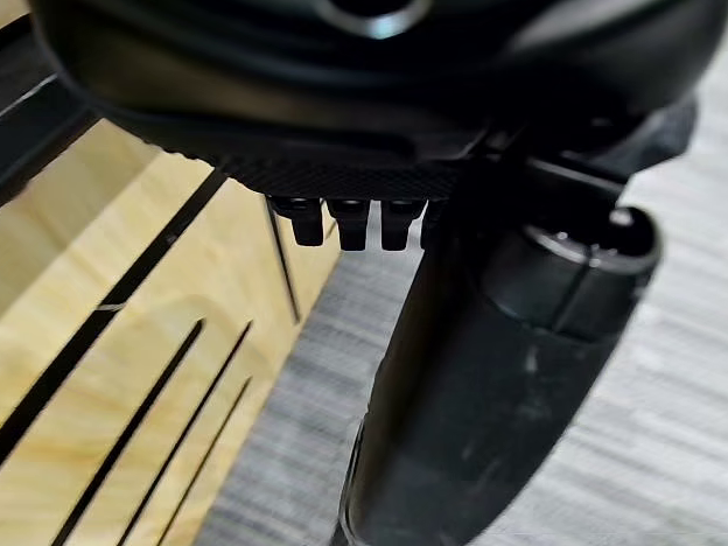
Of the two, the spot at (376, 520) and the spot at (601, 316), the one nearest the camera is the spot at (601, 316).
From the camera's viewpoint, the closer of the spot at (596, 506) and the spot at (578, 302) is the spot at (578, 302).
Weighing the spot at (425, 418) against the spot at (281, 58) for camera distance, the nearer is the spot at (281, 58).
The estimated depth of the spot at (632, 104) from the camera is 4.9 centimeters.
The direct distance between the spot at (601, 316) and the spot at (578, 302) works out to 0.4 centimeters.
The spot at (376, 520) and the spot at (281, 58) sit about 10.5 centimeters from each other.
